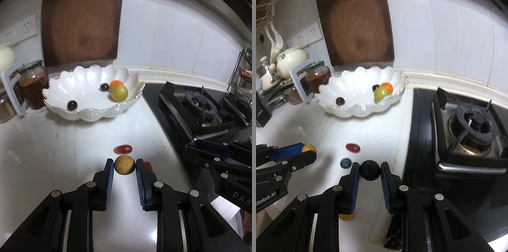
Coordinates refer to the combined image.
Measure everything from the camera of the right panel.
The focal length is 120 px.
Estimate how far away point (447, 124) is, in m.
0.24
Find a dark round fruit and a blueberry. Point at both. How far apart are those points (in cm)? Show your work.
Dark round fruit: pixel (369, 170), depth ~ 11.6 cm
Blueberry: pixel (346, 163), depth ~ 21.6 cm
Gap across the image ~ 4.8 cm
Depth gap = 21.6 - 11.6 = 10.0 cm
Total distance = sqrt(gap across the image**2 + depth gap**2) = sqrt(4.8**2 + 10.0**2) = 11.1 cm
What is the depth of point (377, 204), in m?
0.17
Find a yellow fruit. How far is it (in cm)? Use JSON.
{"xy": [346, 217], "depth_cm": 14.5}
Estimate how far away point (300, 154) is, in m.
0.12
